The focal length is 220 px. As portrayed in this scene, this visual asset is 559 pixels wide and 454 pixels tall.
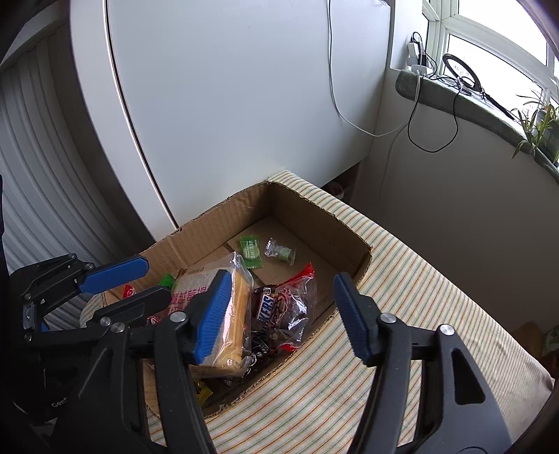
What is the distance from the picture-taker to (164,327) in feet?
0.218

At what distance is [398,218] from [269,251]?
60.1 centimetres

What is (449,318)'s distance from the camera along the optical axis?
196mm

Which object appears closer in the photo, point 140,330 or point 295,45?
point 140,330

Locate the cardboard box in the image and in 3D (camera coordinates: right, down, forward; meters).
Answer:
(353, 241), at (0.078, 0.023, 0.222)

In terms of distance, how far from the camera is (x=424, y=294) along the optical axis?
0.225m

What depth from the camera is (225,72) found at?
0.221m

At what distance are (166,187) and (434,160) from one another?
64.4 centimetres

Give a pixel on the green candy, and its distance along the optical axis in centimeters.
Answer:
[251, 251], 26.7 centimeters

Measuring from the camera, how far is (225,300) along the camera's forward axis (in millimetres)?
101

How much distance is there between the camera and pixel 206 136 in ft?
0.864

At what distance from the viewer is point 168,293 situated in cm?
11.9

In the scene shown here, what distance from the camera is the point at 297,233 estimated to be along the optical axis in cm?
29.0

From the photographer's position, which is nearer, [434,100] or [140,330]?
[140,330]

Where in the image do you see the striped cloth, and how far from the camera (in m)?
(412, 297), 0.225 m

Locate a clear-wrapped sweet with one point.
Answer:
(280,250)

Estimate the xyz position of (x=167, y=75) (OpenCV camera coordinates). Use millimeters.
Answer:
(-126, -162, 174)

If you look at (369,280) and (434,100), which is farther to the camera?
(434,100)

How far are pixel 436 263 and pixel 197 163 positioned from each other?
2.613ft

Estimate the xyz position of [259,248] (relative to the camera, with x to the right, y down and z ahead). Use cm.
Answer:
(-2.8, 3.6, 27.7)

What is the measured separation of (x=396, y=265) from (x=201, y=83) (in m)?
0.342
